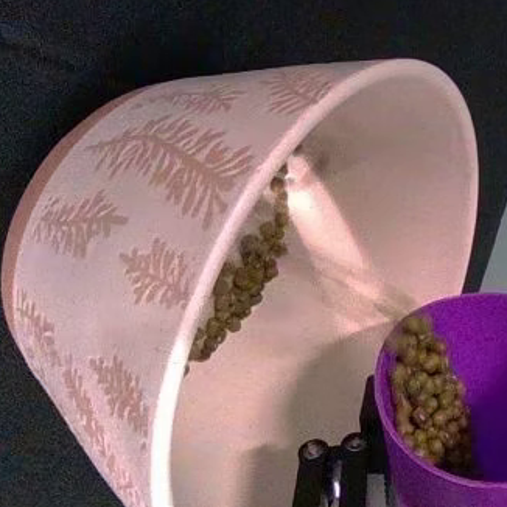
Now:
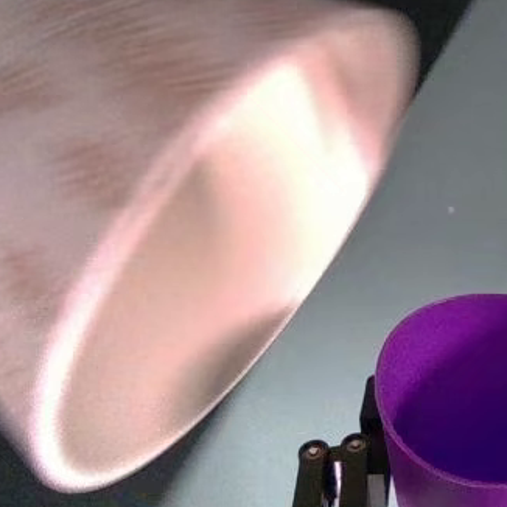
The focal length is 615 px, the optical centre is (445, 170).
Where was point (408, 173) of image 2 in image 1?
out of view
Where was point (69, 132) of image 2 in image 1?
[133, 246]
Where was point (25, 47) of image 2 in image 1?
[98, 182]
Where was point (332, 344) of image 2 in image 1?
out of view
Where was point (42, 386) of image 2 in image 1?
[149, 490]
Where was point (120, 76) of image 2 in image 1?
[168, 185]
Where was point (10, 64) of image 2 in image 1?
[88, 200]
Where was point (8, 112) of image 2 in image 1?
[90, 241]
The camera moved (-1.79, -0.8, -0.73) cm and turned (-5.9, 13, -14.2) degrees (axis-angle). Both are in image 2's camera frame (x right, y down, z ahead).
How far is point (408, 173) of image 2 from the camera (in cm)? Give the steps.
Same point in image 1: out of view, so can't triangulate
Depth ≈ 81.0 cm
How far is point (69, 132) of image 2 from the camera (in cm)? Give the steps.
Same point in image 1: (133, 246)
Lens distortion: small
With the camera's turn undone = (133, 246) rotated by (5.9, -13, 14.2) degrees = (-70, 79)
Shift in x = -70 − 69 = -139 px
Pixels from centre = -70 − 445 = -515 px
Depth = (focal length × move right − pixels from centre × move ahead) / shift = (615 × (-1.79) − (-515) × (-0.73)) / (-139) = (-1100.85 − 375.95) / (-139) = -1476.8 / (-139) = 10.6 cm
